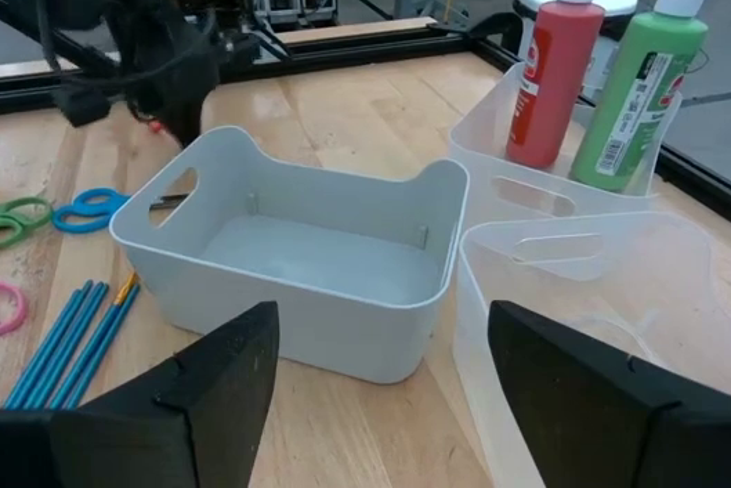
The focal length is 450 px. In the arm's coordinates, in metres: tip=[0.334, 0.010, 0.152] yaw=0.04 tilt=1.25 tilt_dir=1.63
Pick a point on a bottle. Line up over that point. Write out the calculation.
Bottle: pixel (661, 43)
Where the gripper would land: below the picture
Gap right in the picture ≈ 0.216 m
Gap up in the picture ≈ 0.262 m
Picture right, in the arm's axes = (cos(yaw), sin(yaw)) = (cos(0.04), sin(0.04)) = (0.999, 0.040)
Picture up, in the arm's axes = (-sin(yaw), cos(yaw)) = (-0.040, 0.999)
Move = gap right × picture right + gap up × picture up = 0.216 × (0.999, 0.040) + 0.262 × (-0.040, 0.999) = (0.205, 0.270) m
Target = tip + move = (0.334, 0.010) + (0.205, 0.270) = (0.539, 0.280) m
Length of the move = √(0.205² + 0.270²) = 0.339 m
Lined up to begin with (within 0.02 m)? 0.339 ≥ 0.02, so no
